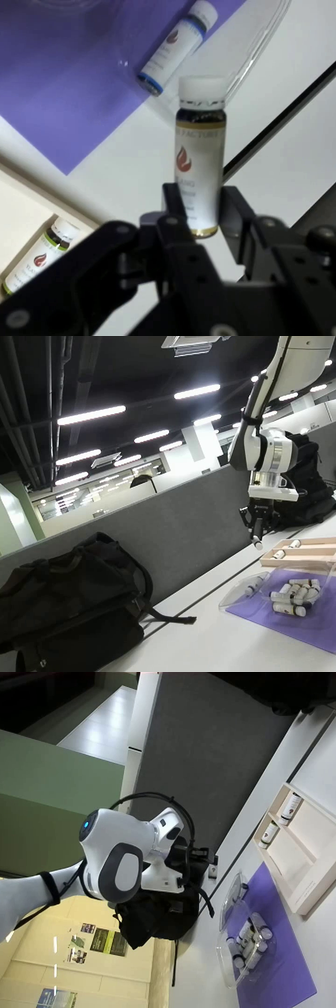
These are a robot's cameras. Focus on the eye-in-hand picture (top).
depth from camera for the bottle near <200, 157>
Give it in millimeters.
158 mm.
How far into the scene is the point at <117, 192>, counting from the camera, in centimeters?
31.2 cm.
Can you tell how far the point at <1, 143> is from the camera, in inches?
9.5 in.
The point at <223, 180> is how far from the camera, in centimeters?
38.3 cm.
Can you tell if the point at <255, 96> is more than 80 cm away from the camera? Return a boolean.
False
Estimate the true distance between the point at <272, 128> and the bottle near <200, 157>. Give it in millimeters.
259 mm.
